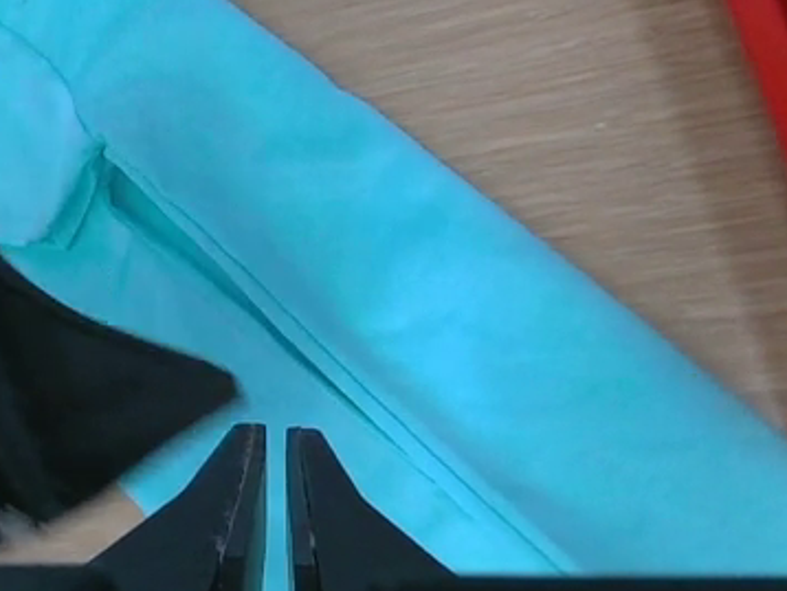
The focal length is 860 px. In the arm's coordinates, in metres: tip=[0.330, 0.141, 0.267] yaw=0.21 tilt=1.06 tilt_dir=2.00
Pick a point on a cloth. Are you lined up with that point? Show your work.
Cloth: at (148, 154)
Spot straight below the gripper: (483, 463)
Gap right in the picture ~ -0.163 m
Gap up in the picture ~ 0.156 m
Picture right, in the arm's axes = (cos(yaw), sin(yaw)) = (cos(0.21), sin(0.21)) = (0.978, 0.208)
Picture up, in the arm's axes = (-sin(yaw), cos(yaw)) = (-0.208, 0.978)
Move = gap right * picture right + gap up * picture up = -0.163 * (0.978, 0.208) + 0.156 * (-0.208, 0.978) = (-0.192, 0.119) m
New position = tip + move = (0.330, 0.141) + (-0.192, 0.119) = (0.138, 0.260) m
Distance to move = sqrt((-0.192)**2 + 0.119**2) = 0.226 m
Lined up (within 0.02 m)? 0.226 >= 0.02, so no
